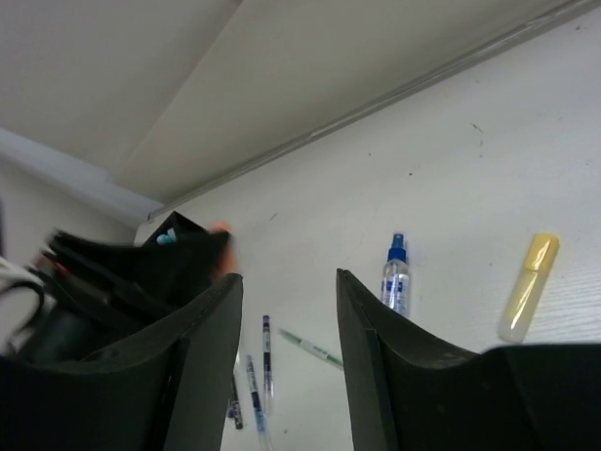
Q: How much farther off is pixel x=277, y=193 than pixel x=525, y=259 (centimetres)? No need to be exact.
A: 32 cm.
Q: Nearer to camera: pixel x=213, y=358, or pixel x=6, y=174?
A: Pixel x=213, y=358.
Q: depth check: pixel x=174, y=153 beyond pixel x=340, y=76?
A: Yep.
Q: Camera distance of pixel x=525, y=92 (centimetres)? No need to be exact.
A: 51 cm.
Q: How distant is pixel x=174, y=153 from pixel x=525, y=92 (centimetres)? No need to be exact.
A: 68 cm.
